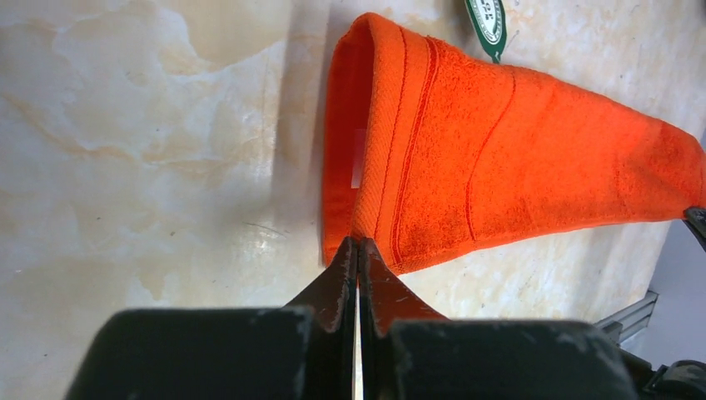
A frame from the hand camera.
* **point (341,190) distance from viewpoint (cm):** 17
* **point (32,27) z distance from camera (cm):** 10
* **nearer of point (580,285) and point (650,129):** point (650,129)
* **point (34,100) distance from viewpoint (cm):** 11
* **measured distance point (147,148) to point (32,27) (cm):** 4
* **point (688,333) z-depth (cm):** 68
